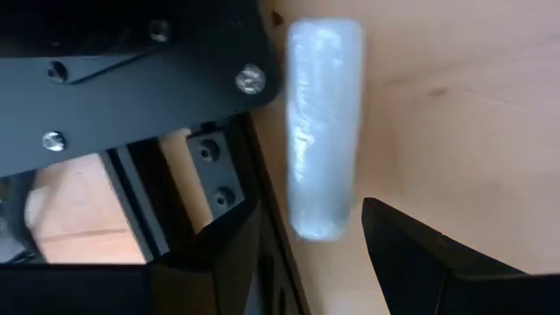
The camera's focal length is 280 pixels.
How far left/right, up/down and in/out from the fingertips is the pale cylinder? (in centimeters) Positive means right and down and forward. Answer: [+0.6, -2.8, +1.1]
